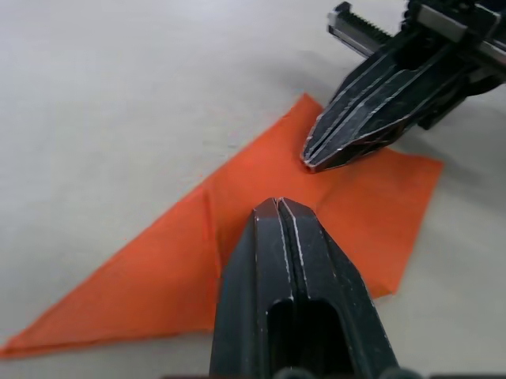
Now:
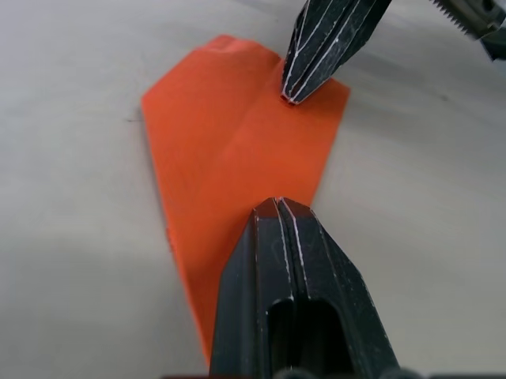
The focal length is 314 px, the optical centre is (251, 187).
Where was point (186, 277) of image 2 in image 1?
hidden
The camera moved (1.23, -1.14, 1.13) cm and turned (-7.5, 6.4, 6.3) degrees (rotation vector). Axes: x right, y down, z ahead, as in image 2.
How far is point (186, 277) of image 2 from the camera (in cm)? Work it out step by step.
Same point in image 1: hidden, so can't triangulate
Depth ≈ 8.4 cm
